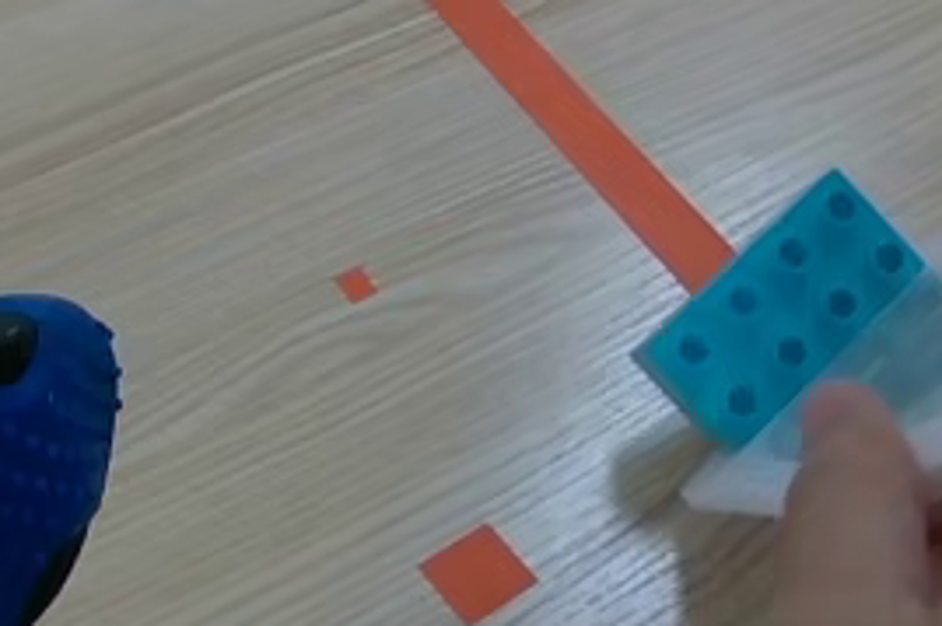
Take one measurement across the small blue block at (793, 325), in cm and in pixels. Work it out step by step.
Real size ≈ 3.1 cm
Opposite edges: (734, 262), (828, 362)
Apparent size = √((828 − 734)² + (362 − 262)²) = 137 px
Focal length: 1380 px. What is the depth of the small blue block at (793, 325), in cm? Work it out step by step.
Distance = focal length × real size ÷ apparent size = 1380 × 3.1 ÷ 137 = 31.2 cm
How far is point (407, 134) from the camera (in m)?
0.402
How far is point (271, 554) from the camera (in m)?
0.319
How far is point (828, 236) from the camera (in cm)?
32.5
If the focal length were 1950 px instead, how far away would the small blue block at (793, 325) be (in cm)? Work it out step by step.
Distance = focal length × real size ÷ apparent size = 1950 × 3.1 ÷ 137 = 44.1 cm
